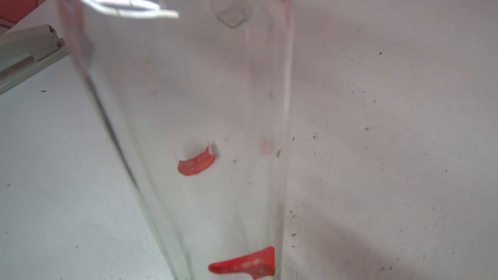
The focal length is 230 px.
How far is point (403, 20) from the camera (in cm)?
29.7
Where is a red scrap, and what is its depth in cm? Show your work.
Pixel: (195, 164)
Opposite edges: (179, 172), (215, 153)
Size in pixels = √((215 − 179)² + (172 − 153)²) = 41 px
True size ≈ 4.3 cm
Distance from the camera = focal length × true size / size in pixels = 230 × 4.3 / 41 = 24.1 cm
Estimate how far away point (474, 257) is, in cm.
18.6
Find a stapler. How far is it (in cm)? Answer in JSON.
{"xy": [12, 54], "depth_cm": 32.4}
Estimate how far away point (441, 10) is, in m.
0.295
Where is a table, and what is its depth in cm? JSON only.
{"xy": [436, 182], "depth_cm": 21.2}
